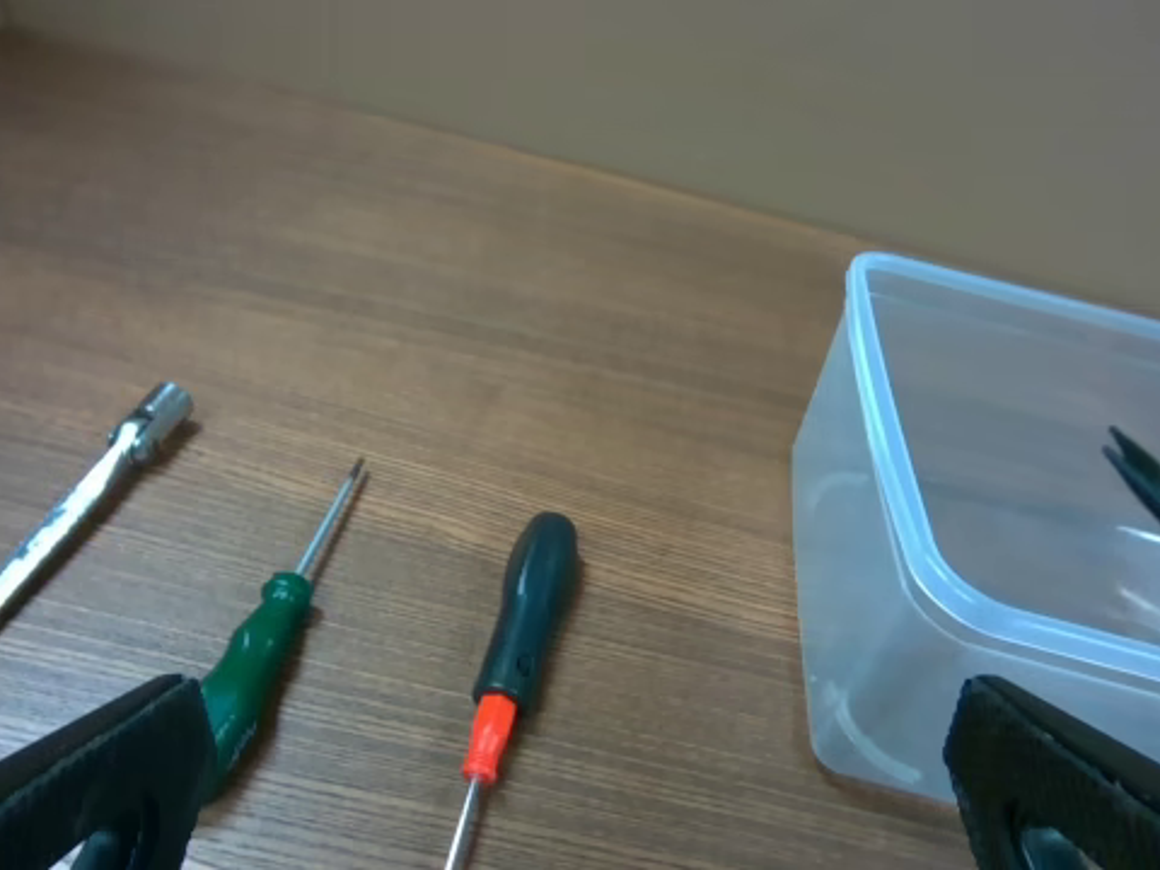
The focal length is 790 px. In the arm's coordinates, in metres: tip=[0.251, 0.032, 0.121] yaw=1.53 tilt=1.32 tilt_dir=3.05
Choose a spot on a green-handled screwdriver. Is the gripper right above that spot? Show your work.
Green-handled screwdriver: pixel (242, 677)
Where the gripper would land: below the image
Gap right in the image ≈ -0.074 m
Gap up in the image ≈ 0.073 m
Image right, in the arm's axes = (cos(yaw), sin(yaw)) = (cos(1.53), sin(1.53)) = (0.041, 0.999)
Image up, in the arm's axes = (-sin(yaw), cos(yaw)) = (-0.999, 0.041)
Move = gap right × image right + gap up × image up = -0.074 × (0.041, 0.999) + 0.073 × (-0.999, 0.041) = (-0.076, -0.071) m
Goal = tip + move = (0.251, 0.032) + (-0.076, -0.071) = (0.175, -0.039) m
Length of the move = √((-0.076)² + (-0.071)²) = 0.104 m
Lined up (within 0.02 m)? 0.104 ≥ 0.02, so no
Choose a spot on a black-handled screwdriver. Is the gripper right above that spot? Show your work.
Black-handled screwdriver: pixel (544, 557)
Where the gripper would land: below the image
Gap right in the image ≈ 0.009 m
Gap up in the image ≈ 0.127 m
Image right, in the arm's axes = (cos(yaw), sin(yaw)) = (cos(1.53), sin(1.53)) = (0.041, 0.999)
Image up, in the arm's axes = (-sin(yaw), cos(yaw)) = (-0.999, 0.041)
Move = gap right × image right + gap up × image up = 0.009 × (0.041, 0.999) + 0.127 × (-0.999, 0.041) = (-0.127, 0.014) m
Goal = tip + move = (0.251, 0.032) + (-0.127, 0.014) = (0.124, 0.046) m
Length of the move = √((-0.127)² + 0.014²) = 0.128 m
Lined up (within 0.02 m)? 0.128 ≥ 0.02, so no
